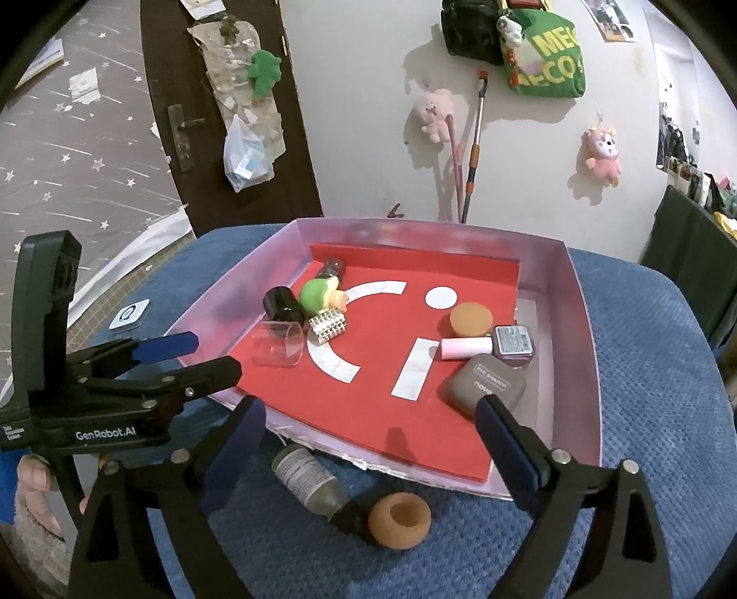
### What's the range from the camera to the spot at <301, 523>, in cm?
14.4 cm.

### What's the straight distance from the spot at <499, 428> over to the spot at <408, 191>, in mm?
1391 mm.

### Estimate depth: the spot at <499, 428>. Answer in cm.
8.4 cm.

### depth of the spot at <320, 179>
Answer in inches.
55.5 in.

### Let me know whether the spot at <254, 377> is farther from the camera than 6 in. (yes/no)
Yes.

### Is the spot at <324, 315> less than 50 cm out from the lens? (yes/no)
Yes.

